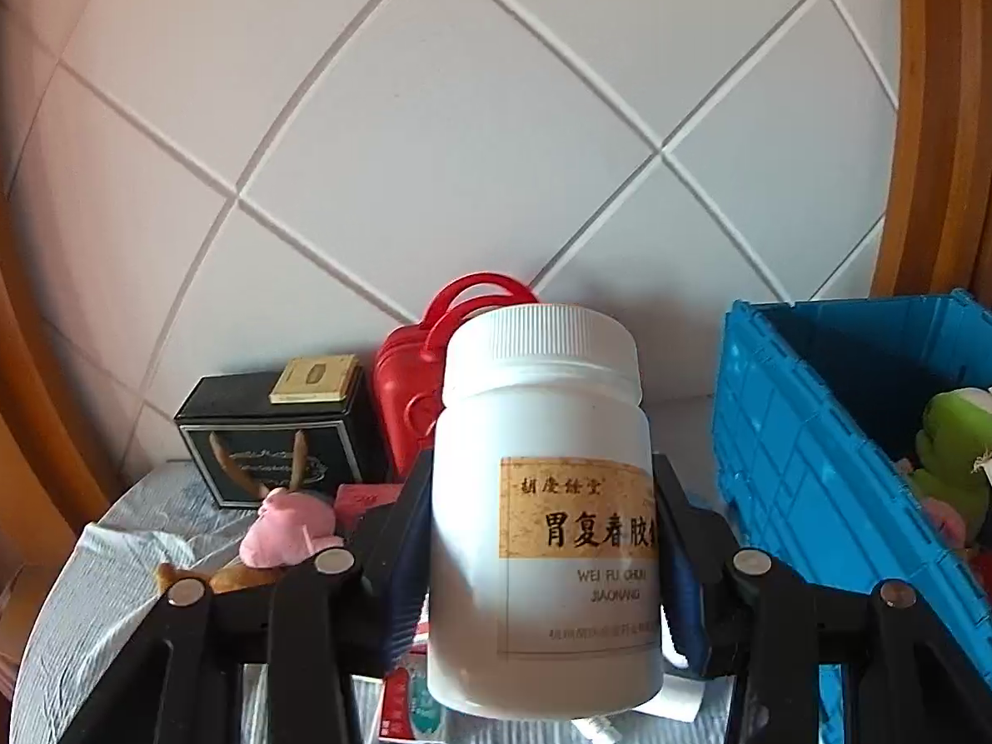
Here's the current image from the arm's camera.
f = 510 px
Question: Which is at a greater distance from the camera, the black box or the white jar?
Answer: That would be the black box.

Question: In this picture, how far from the camera is the blue crate, in cm?
Answer: That's 38.7 cm.

Question: Can I get the width of the white jar, in cm?
Answer: Close to 4.3 cm.

Question: How far is the blue crate seen at column 823, row 392 to the white jar seen at column 545, row 542, in cm?
Answer: About 38.8 cm, straight-line.

